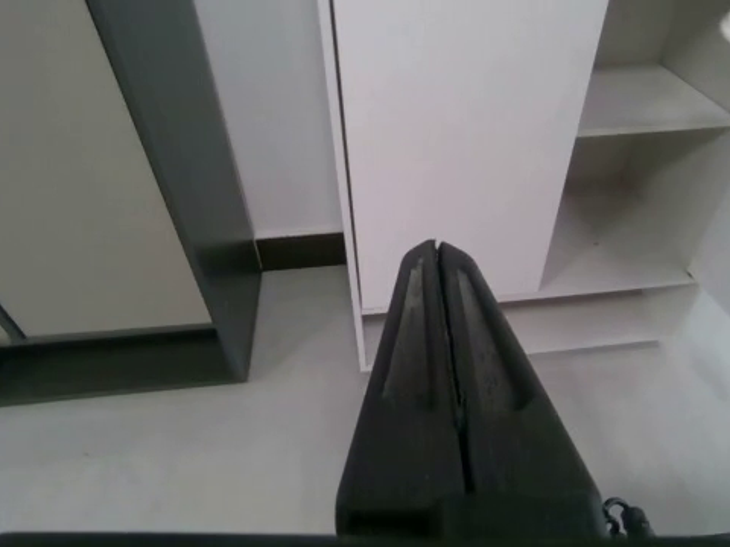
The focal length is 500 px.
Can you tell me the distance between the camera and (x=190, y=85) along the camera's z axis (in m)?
0.578

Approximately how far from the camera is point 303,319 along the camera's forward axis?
0.771 m

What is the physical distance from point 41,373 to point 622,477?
767mm

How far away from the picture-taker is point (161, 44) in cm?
50.3

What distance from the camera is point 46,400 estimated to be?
2.231ft

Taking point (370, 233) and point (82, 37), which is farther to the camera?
point (370, 233)

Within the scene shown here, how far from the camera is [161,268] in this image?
549 mm

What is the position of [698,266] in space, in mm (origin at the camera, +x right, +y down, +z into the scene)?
(431, -9, 607)

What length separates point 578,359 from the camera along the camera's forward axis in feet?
2.287

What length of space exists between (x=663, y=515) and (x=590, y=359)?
221mm

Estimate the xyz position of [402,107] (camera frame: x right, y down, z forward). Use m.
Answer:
(0.034, -0.151, 0.449)

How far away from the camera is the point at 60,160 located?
0.462 metres

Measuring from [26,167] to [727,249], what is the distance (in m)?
0.750

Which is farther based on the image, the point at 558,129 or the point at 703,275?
the point at 703,275

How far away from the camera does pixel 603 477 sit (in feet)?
1.889

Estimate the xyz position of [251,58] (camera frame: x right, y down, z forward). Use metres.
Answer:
(-0.144, -0.276, 0.646)

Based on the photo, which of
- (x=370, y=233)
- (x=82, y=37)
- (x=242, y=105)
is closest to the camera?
(x=82, y=37)

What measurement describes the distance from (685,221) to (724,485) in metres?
0.333

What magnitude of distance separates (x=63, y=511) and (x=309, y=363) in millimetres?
331

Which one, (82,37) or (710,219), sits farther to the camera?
(710,219)

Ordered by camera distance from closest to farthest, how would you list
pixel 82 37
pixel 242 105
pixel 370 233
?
pixel 82 37 < pixel 370 233 < pixel 242 105

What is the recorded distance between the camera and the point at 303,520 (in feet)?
1.818

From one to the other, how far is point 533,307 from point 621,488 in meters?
0.273
